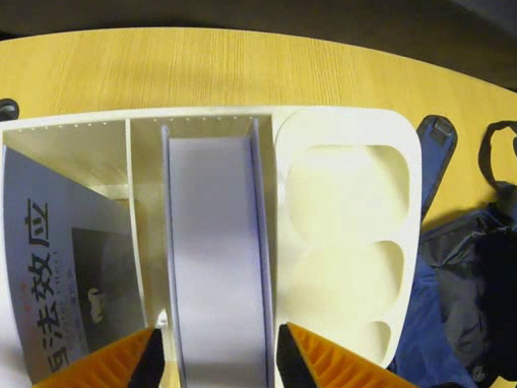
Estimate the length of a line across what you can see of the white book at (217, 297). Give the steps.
Actual size ≈ 3.9 cm
Endpoints: (171, 300), (270, 295)
Apparent size = √((270 - 171)² + (300 - 295)²) = 99 px
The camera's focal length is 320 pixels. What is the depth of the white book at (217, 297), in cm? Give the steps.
Depth = focal length · actual size / apparent size = 320 · 3.9 / 99 = 12.6 cm
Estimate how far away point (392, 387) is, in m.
0.077
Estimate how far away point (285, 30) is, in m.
0.381
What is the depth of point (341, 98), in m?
0.376
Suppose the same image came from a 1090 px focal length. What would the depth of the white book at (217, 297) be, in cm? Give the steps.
Depth = focal length · actual size / apparent size = 1090 · 3.9 / 99 = 42.9 cm
